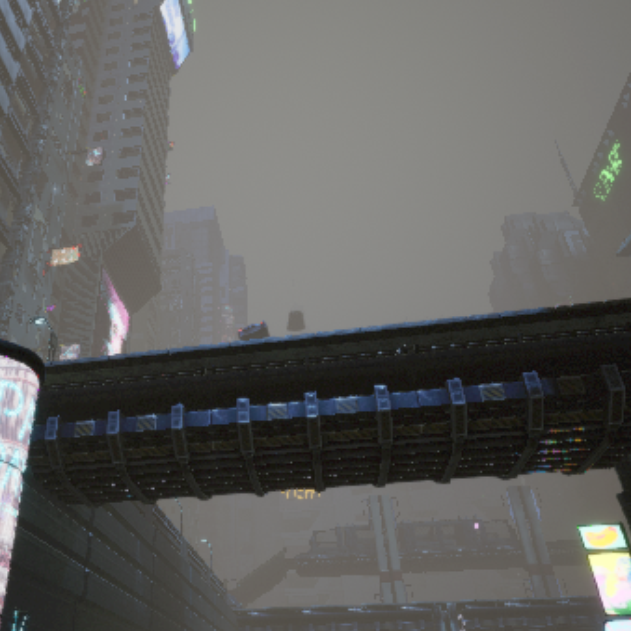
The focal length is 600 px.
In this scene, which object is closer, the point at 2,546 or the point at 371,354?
the point at 2,546

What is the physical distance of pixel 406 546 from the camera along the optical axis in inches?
2448

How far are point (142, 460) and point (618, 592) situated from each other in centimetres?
965

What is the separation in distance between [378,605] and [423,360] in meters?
30.3

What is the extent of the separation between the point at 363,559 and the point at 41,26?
184ft

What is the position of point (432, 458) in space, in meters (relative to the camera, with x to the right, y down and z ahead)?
(2.24, 2.92, 12.16)

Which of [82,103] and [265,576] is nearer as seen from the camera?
[82,103]

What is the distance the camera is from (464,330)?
39.7 ft

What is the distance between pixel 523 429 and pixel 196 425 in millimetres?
6190

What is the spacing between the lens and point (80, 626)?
43.8 feet

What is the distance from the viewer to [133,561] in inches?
690

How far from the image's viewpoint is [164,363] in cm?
1198

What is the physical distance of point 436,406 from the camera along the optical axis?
11632 mm

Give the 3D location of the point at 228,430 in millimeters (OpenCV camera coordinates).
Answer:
(-1835, 2407, 11925)

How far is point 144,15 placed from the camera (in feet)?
244

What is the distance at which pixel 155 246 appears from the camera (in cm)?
6056

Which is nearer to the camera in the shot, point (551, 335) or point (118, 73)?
point (551, 335)

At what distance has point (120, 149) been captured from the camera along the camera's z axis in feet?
197

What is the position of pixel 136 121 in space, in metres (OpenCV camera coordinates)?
(-18.85, -19.72, 62.15)

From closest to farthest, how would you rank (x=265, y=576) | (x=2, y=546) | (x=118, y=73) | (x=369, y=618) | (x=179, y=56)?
1. (x=2, y=546)
2. (x=369, y=618)
3. (x=265, y=576)
4. (x=118, y=73)
5. (x=179, y=56)

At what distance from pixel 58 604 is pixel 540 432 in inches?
432

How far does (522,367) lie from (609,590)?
186 inches

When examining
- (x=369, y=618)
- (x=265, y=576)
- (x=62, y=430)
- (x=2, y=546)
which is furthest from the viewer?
(x=265, y=576)
